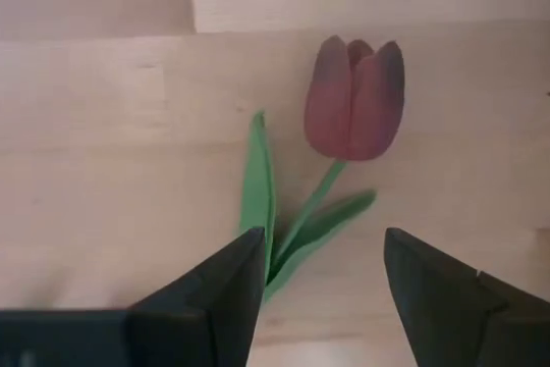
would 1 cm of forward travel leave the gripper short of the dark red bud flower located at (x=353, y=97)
yep
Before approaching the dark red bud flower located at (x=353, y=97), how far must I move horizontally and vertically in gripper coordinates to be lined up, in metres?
0.010 right, 0.043 up
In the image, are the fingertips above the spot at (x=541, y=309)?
yep
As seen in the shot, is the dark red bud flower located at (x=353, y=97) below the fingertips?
nope
